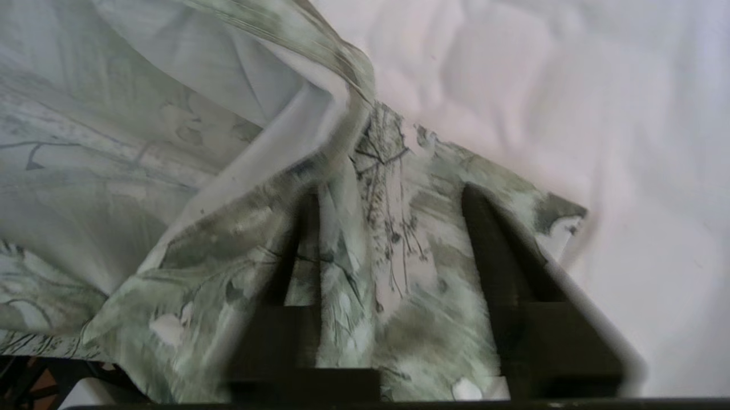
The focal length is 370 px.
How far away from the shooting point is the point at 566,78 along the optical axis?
0.636ft

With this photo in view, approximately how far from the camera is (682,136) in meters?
0.172

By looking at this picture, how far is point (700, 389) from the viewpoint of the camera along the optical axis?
158mm

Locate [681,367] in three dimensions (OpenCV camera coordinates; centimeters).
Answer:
(13.9, 7.1, 16.1)

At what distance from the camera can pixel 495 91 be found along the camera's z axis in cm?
20.2

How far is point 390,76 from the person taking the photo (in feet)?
0.792

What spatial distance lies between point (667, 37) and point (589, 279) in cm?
12.2

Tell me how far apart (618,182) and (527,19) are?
10.0cm

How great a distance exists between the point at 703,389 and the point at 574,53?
168 mm

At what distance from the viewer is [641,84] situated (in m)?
0.179

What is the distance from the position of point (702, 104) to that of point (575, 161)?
0.185 feet

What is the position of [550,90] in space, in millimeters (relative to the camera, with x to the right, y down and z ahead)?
(98, -62, 195)

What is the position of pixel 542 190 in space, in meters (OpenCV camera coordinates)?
(0.095, -0.009, 0.196)

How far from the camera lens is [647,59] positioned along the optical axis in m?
0.178

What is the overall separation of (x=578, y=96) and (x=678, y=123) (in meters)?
0.045

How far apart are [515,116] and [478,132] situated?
2.1 centimetres

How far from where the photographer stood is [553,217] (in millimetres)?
189

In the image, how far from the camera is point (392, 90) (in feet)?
0.794
